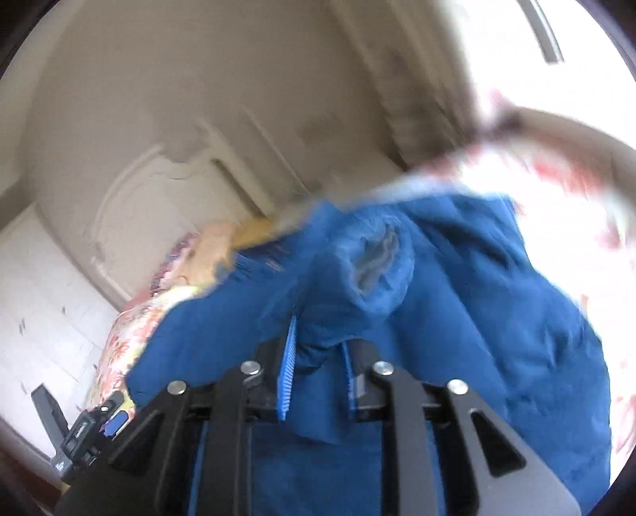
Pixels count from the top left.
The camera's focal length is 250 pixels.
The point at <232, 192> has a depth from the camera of 1094 mm.
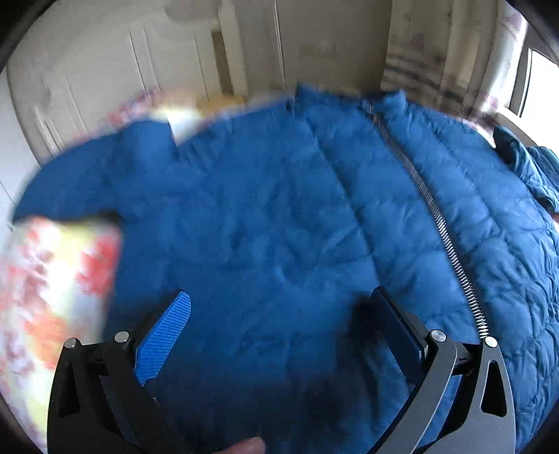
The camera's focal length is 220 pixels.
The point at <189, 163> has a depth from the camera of 187 mm.
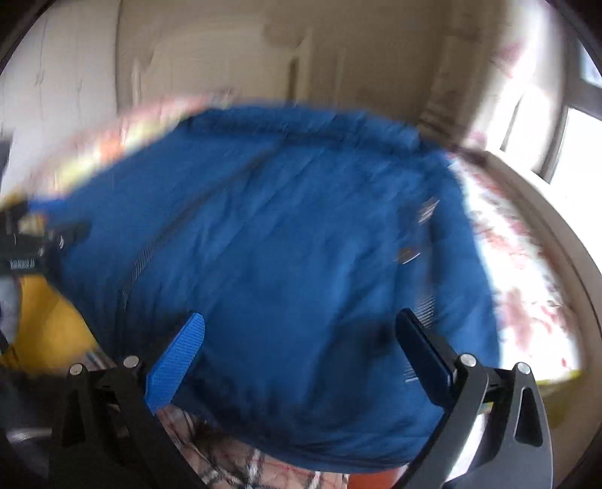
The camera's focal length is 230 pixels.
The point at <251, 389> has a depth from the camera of 94 mm.
